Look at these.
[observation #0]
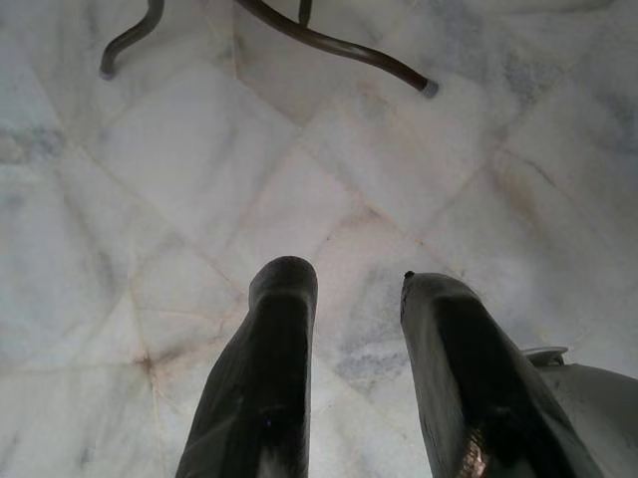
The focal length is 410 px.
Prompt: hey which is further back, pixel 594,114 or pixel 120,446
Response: pixel 120,446

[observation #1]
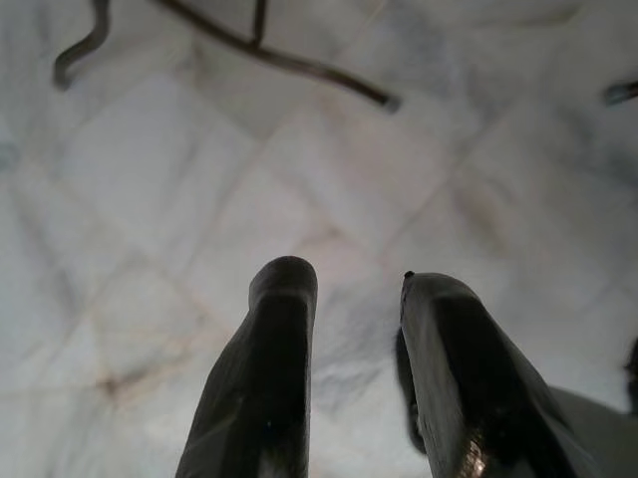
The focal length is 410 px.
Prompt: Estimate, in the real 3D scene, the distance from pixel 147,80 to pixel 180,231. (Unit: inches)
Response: 12.9

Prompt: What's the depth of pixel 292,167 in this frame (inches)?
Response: 26.5

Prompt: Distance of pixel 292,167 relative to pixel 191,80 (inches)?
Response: 11.5

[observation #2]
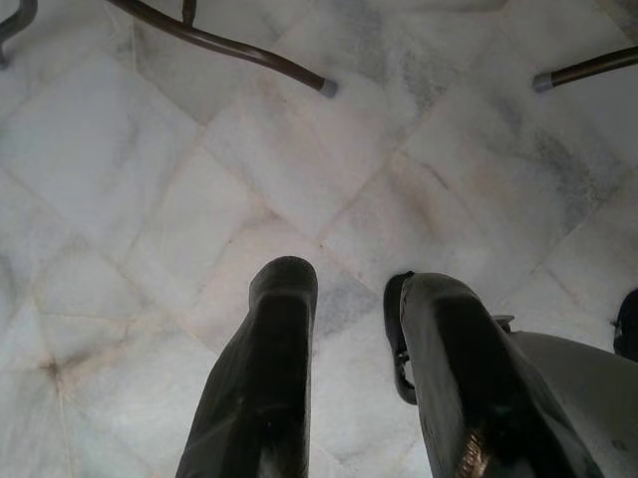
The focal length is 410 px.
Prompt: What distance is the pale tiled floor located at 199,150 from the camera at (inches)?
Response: 27.0

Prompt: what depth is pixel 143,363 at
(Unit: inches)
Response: 26.9

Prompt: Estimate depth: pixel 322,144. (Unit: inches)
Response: 25.9

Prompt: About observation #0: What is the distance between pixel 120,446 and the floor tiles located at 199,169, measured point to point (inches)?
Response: 20.4

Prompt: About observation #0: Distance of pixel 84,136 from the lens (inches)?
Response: 32.5

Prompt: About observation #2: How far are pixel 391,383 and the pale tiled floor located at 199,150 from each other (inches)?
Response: 19.4

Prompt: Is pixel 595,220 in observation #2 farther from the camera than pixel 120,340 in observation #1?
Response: No.

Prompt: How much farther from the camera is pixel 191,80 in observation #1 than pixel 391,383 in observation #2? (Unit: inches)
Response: 5.5

